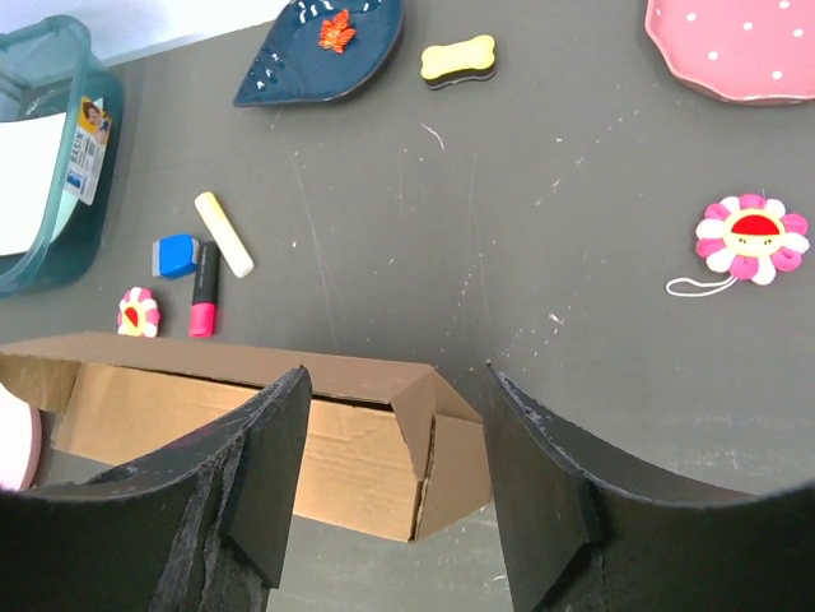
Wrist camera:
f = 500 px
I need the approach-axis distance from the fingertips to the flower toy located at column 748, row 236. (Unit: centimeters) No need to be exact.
19cm.
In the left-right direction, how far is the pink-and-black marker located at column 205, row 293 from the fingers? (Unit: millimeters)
Left: 209mm.
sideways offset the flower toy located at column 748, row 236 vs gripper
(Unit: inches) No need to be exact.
Right: 10in.
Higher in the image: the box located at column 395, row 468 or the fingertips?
The fingertips.
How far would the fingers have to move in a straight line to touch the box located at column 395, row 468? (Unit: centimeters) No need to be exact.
10cm.
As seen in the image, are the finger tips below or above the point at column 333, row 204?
Below.
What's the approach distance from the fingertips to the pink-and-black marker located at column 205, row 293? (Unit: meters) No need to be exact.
0.27m.
